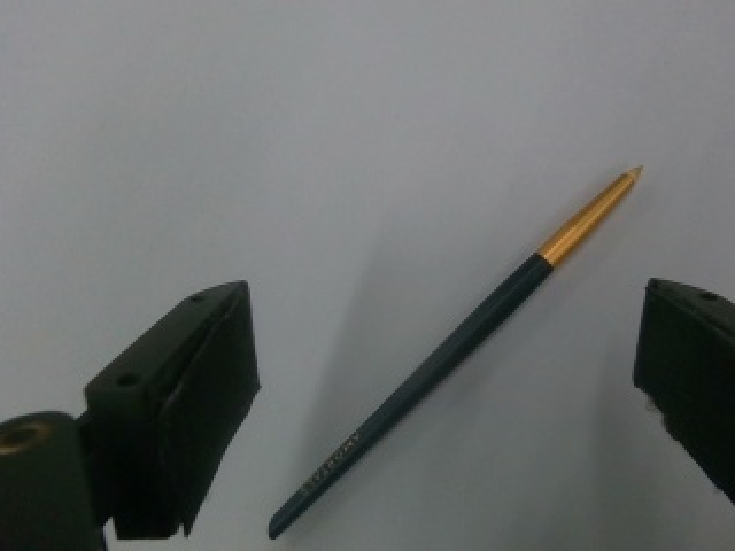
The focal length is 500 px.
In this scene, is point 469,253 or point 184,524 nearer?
point 184,524

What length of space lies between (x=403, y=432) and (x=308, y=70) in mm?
119

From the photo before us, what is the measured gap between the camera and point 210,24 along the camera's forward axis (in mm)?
174

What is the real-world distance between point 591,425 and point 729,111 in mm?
102

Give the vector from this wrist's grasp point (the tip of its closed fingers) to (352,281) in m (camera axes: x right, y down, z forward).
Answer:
(-0.021, -0.006, 0.040)

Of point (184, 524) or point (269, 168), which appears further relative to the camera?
point (269, 168)

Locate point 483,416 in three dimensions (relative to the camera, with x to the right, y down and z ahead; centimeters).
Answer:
(3.3, 4.0, 14.1)

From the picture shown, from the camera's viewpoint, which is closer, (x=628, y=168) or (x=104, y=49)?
(x=628, y=168)

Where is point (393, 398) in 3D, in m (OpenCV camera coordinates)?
(0.008, 0.035, 0.143)

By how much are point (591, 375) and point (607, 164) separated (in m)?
0.06

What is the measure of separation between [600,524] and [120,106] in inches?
7.81

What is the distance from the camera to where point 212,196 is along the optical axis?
16.4 centimetres

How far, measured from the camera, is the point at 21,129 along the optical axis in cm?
17.9

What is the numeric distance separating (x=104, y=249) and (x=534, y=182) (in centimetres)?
13.9

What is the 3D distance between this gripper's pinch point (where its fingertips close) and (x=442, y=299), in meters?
0.04

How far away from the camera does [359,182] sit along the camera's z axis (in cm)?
15.7

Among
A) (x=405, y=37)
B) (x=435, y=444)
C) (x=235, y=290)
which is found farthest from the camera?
(x=405, y=37)

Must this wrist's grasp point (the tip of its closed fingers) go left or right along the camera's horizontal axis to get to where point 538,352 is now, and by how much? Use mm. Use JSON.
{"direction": "right", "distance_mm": 33}

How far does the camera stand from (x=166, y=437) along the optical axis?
66mm

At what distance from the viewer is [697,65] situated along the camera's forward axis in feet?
0.48

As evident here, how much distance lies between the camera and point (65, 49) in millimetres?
182

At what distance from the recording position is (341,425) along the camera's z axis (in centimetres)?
14.7

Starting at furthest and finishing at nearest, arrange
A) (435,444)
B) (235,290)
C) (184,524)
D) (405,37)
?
(405,37) → (435,444) → (235,290) → (184,524)

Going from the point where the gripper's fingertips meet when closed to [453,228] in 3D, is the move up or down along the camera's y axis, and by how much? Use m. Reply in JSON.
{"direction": "up", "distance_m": 0.022}

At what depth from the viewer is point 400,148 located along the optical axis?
157 mm

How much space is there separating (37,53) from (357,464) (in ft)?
0.59

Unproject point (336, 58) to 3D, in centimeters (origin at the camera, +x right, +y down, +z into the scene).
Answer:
(-1.0, -7.1, 16.5)
